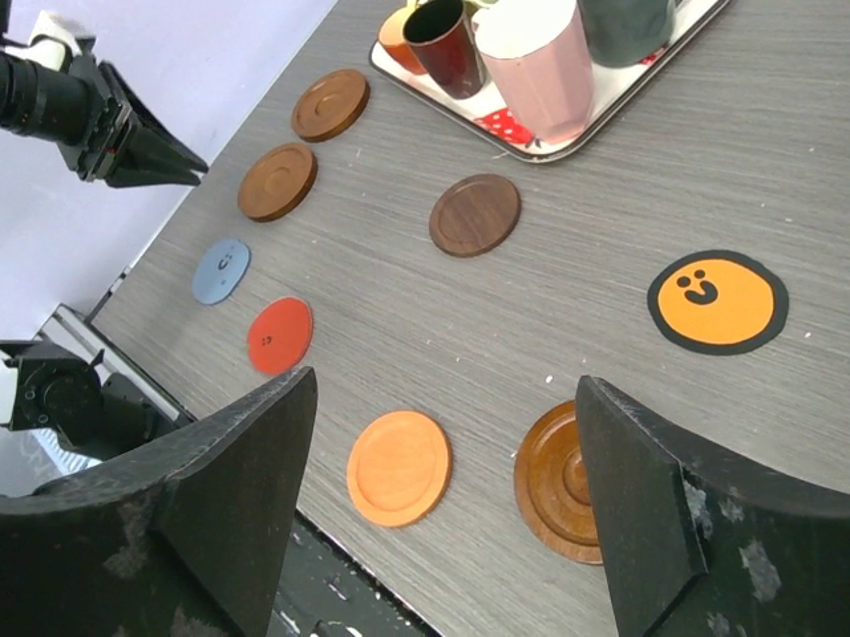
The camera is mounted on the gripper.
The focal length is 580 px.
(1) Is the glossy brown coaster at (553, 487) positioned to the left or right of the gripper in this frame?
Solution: right
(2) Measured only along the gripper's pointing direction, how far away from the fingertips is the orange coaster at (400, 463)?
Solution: 11.5 cm
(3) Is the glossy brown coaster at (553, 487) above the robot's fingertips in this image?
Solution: no
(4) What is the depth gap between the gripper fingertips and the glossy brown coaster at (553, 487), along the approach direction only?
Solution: 7.7 cm
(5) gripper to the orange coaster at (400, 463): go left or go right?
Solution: left
